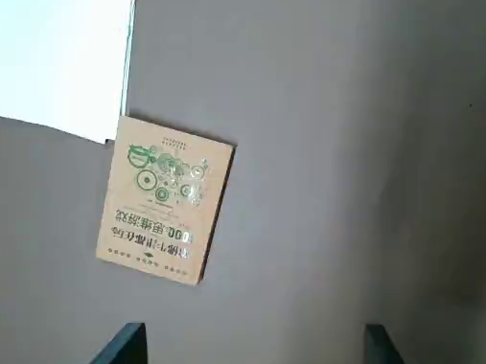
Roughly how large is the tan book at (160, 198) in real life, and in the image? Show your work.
Physical size: about 23.0 cm
Edge pixels: (142, 271), (177, 131)
Size in pixels = sqrt((177 - 142)^2 + (271 - 131)^2) = 144 px
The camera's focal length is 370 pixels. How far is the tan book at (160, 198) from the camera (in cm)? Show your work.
Distance from the camera = focal length * physical size / size in pixels = 370 * 23.0 / 144 = 59.1 cm
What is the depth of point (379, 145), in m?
0.547
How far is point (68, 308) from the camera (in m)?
0.630
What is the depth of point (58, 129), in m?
0.563
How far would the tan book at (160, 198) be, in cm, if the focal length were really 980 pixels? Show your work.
Distance from the camera = focal length * physical size / size in pixels = 980 * 23.0 / 144 = 156.5 cm
